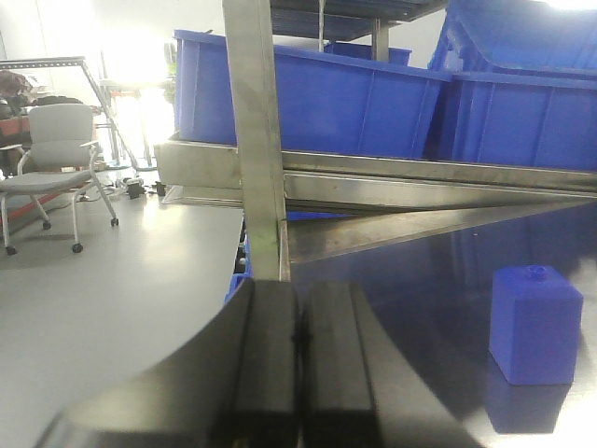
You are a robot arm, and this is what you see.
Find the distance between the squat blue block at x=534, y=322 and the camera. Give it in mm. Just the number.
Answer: 302
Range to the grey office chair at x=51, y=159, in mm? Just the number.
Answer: 2733
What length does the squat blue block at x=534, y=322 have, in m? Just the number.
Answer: 0.080
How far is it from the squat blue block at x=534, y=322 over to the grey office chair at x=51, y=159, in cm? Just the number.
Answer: 289.8
